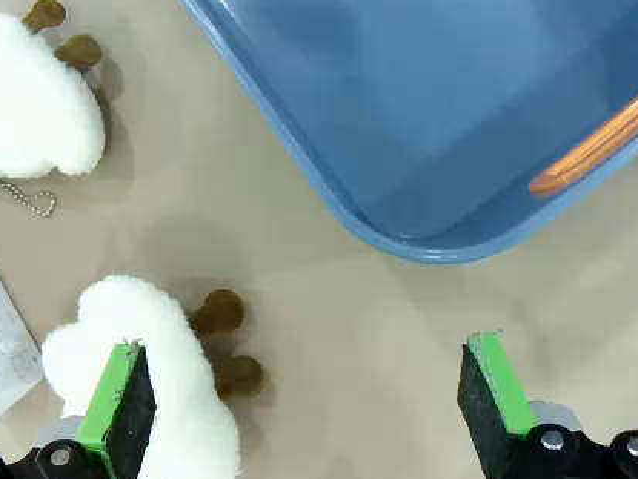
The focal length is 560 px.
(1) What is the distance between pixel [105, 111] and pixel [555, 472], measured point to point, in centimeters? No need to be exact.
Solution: 25 centimetres
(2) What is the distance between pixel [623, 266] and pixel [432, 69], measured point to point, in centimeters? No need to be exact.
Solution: 13 centimetres
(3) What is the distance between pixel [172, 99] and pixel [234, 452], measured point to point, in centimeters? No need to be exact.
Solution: 17 centimetres
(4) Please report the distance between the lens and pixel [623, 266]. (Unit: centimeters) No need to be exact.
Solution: 24 centimetres
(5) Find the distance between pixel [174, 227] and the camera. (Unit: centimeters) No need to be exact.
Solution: 25 centimetres
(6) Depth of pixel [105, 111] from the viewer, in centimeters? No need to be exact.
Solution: 26 centimetres
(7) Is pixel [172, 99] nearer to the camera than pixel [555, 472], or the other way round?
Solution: Pixel [555, 472]
